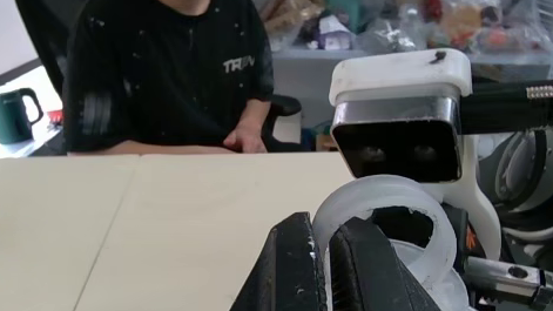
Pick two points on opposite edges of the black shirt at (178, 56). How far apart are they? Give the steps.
True size ≈ 40.4 cm
Opposite edges: (68, 61), (269, 52)
Size in the image = √((269 - 68)² + (61 - 52)²) = 201 px
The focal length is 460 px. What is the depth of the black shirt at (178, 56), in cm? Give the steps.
Distance = focal length · true size / size in the image = 460 · 40.4 / 201 = 92.5 cm
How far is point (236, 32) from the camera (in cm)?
94.1
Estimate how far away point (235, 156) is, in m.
0.760
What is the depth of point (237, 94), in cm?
96.9
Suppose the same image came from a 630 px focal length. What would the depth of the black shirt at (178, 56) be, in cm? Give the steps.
Distance = focal length · true size / size in the image = 630 · 40.4 / 201 = 126.6 cm
